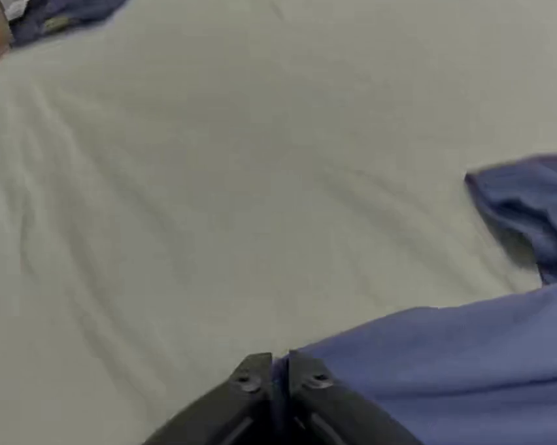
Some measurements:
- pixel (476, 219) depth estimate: 24.7 cm
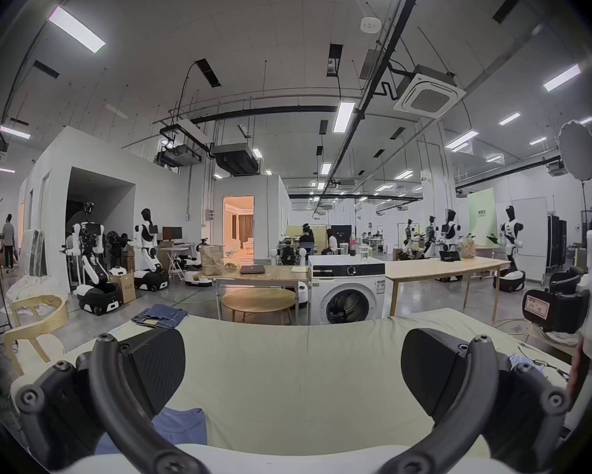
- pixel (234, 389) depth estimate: 47.2 cm
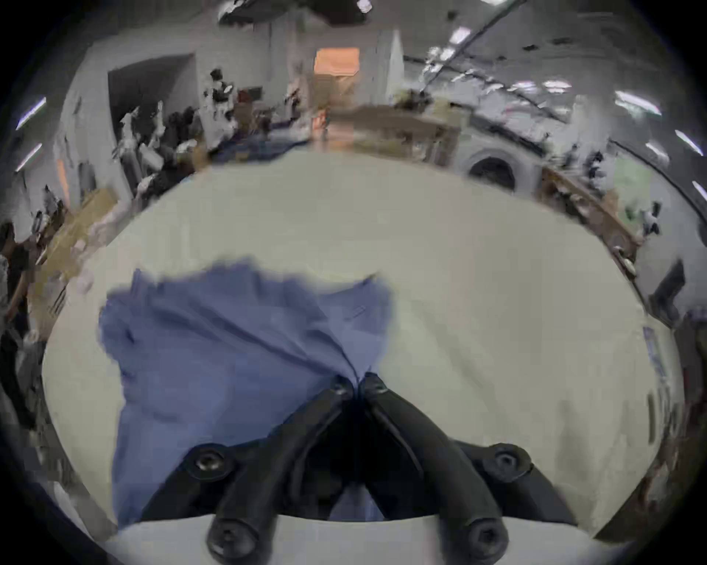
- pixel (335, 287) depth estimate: 27.6 cm
